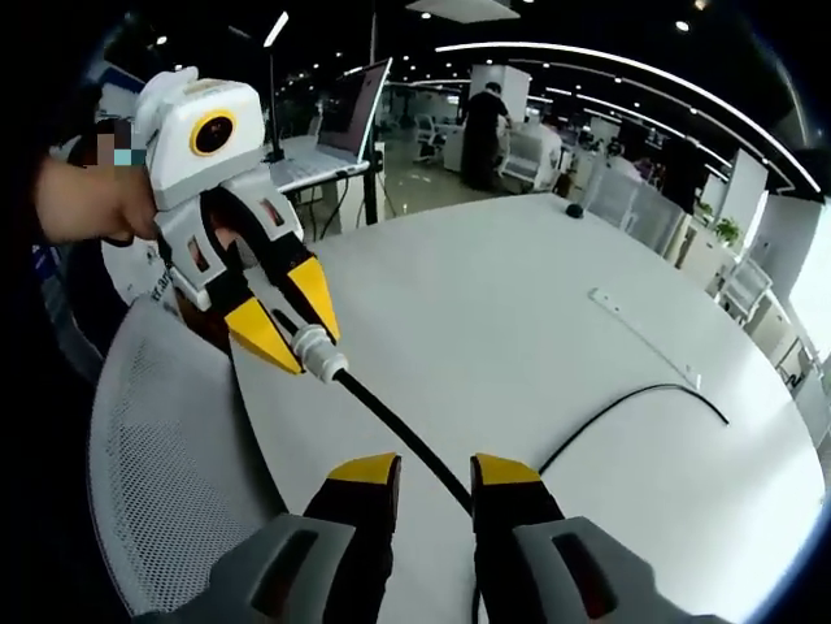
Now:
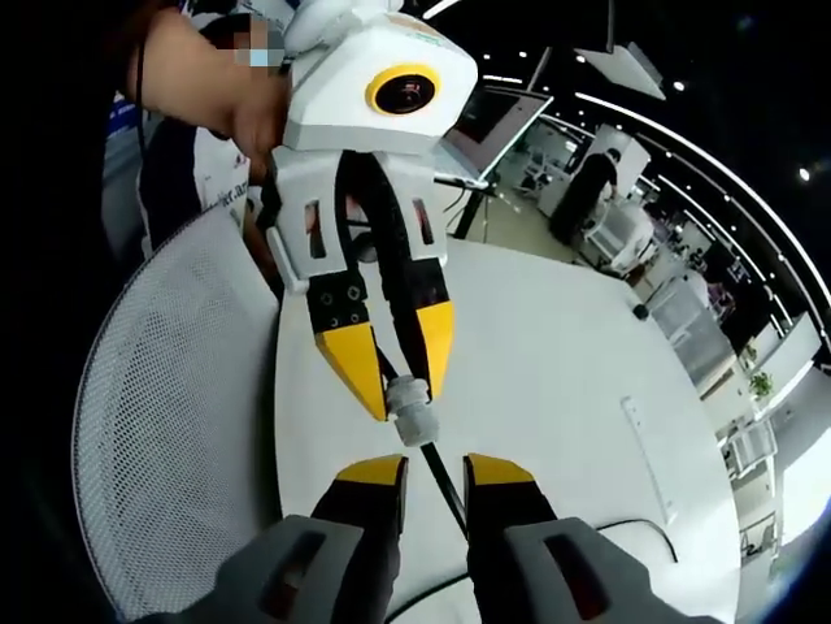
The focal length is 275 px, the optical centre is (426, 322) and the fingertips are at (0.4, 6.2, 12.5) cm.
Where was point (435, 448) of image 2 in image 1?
[352, 376]
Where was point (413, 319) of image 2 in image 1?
[289, 281]
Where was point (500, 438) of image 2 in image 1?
[474, 372]
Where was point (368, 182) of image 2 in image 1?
[228, 208]
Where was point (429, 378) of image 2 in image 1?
[321, 321]
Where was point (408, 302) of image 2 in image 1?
[280, 271]
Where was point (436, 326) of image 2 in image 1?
[309, 279]
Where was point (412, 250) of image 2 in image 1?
[269, 235]
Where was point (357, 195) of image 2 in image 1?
[227, 222]
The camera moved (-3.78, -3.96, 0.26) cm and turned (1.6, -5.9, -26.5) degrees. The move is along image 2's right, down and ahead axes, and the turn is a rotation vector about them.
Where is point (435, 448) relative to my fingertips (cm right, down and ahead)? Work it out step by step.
Same point in image 1: (352, 376)
Lens distortion: too large to triangulate
Depth by eye ≈ 12.5 cm
Right of the camera ≈ 0.4 cm
Down from the camera ≈ 6.2 cm
From the fingertips = (right, down, depth) − fingertips = (0.4, 6.2, 12.5) − (0.4, 6.2, 12.5) = (0.0, 0.0, 0.0) cm
Between the fingers? yes
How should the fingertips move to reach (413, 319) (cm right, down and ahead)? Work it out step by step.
Same point in image 1: (289, 281)
Lens distortion: too large to triangulate
Depth by eye ≈ 13.2 cm
Right of the camera = (x − centre x) × depth / focal length = (413 − 426) × 13.2 / 275 = -0.6 cm
Down from the camera = (y − centre y) × depth / focal length = (319 − 322) × 13.2 / 275 = -0.1 cm
From the fingertips = (right, down, depth) − fingertips = (-0.6, -0.1, 13.2) − (0.4, 6.2, 12.5) = (-1.0, -6.3, 0.7) cm
Between the fingers? no
